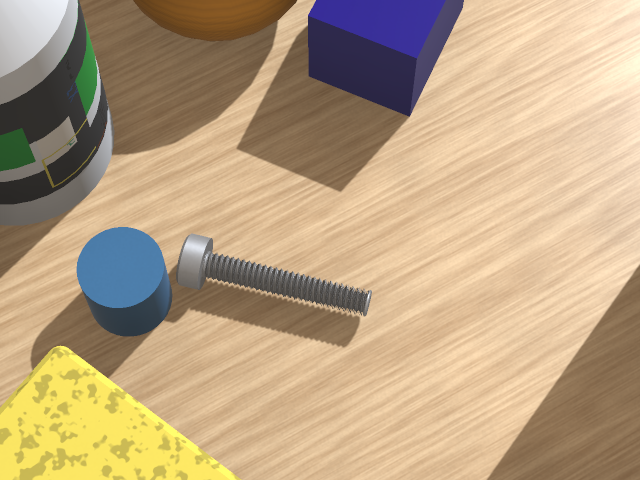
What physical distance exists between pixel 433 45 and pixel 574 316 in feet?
0.294

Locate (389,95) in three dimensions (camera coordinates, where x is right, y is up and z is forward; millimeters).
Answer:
(21, 43, 423)

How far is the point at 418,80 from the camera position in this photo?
0.416 meters

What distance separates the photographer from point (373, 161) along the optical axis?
1.388ft

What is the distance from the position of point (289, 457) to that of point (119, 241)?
75 mm

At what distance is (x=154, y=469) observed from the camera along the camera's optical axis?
34.8cm

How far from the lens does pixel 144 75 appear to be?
1.426 feet

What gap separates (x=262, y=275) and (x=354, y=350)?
34mm

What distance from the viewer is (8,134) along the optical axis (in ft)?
1.197

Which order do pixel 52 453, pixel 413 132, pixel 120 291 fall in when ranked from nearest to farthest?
pixel 52 453 → pixel 120 291 → pixel 413 132

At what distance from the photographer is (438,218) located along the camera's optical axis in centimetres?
41.6

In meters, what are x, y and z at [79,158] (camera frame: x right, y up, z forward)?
(-0.068, 0.023, 0.398)

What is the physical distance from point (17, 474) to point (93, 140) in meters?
0.102

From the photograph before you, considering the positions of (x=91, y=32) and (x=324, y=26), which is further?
(x=91, y=32)

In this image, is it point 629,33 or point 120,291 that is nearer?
point 120,291

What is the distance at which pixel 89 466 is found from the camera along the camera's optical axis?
0.349 m

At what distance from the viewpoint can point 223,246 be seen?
0.412 meters
